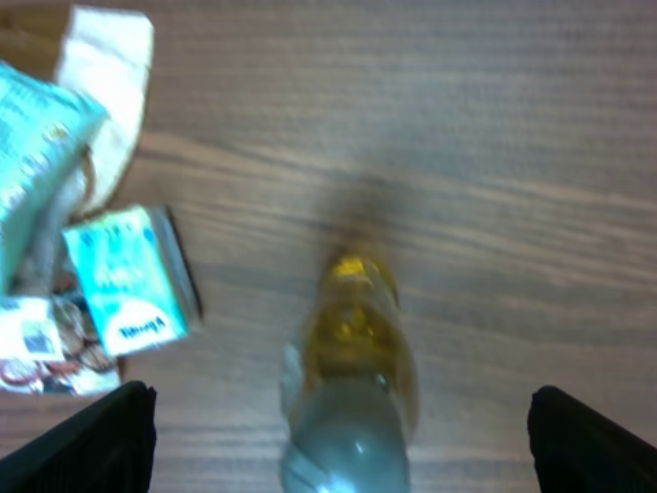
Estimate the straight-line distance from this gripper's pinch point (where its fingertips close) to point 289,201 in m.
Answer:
0.179

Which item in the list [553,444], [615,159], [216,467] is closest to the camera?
[553,444]

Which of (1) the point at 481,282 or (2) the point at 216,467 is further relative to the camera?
(2) the point at 216,467

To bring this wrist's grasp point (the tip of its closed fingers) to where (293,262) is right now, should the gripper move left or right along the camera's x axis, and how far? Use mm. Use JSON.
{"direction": "left", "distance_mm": 25}

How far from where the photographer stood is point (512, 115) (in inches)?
9.57

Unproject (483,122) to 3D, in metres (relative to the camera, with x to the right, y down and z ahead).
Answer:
(0.088, -0.070, 0.245)

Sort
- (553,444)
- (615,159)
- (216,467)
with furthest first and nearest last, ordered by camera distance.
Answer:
1. (216,467)
2. (615,159)
3. (553,444)

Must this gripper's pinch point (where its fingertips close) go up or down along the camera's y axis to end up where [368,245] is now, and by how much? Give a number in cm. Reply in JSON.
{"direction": "up", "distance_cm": 3.5}

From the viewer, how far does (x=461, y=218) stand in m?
0.252

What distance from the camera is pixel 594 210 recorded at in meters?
0.245

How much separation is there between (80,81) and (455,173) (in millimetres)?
215

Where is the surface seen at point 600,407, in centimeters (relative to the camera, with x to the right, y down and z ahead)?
(16.4, 9.7, 25.7)

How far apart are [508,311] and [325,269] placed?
0.111 meters

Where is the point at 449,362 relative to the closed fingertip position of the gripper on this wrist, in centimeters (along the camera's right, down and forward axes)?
(6.8, 3.5, 16.8)

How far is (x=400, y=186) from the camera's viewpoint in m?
0.254

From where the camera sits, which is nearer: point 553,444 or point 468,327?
point 553,444

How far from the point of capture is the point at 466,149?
248 millimetres

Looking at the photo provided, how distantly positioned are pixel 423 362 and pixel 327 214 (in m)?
0.105

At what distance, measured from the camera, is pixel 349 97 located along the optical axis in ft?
0.822

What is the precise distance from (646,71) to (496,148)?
0.092m

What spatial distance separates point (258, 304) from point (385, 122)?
13.0 centimetres

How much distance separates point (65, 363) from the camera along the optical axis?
262mm

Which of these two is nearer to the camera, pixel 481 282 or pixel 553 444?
pixel 553 444

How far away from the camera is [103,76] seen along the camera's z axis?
25.3cm

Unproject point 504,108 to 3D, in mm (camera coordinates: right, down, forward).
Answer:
(99, -77, 243)

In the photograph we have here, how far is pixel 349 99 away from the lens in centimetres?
25.1

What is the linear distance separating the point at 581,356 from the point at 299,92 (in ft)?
0.743
